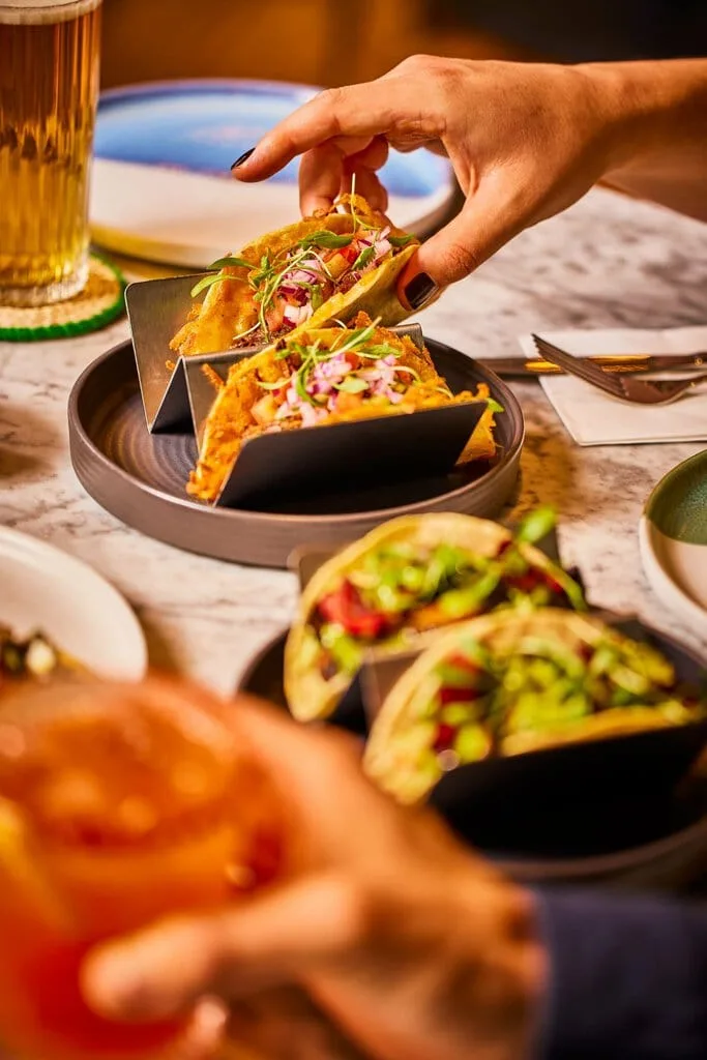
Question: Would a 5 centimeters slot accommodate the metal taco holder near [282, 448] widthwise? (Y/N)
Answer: N

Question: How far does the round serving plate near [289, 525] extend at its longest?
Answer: 22.1 centimeters

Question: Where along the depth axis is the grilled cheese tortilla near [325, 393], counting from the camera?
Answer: 97.5 centimeters

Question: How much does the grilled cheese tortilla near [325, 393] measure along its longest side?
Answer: 14.3 centimeters

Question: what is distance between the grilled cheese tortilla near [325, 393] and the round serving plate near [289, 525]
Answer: 9.0 centimeters

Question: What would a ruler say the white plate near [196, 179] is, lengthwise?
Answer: 25.1 centimeters

